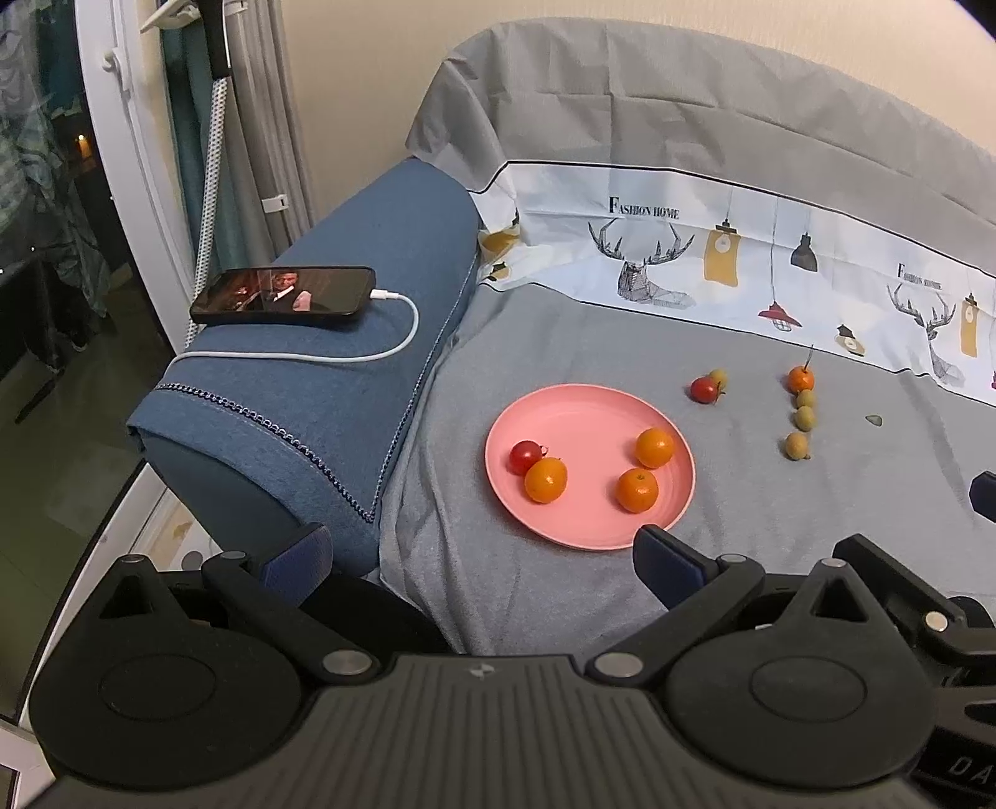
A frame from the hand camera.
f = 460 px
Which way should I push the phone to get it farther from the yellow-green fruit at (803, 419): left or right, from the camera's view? left
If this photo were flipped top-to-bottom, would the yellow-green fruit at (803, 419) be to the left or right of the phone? right
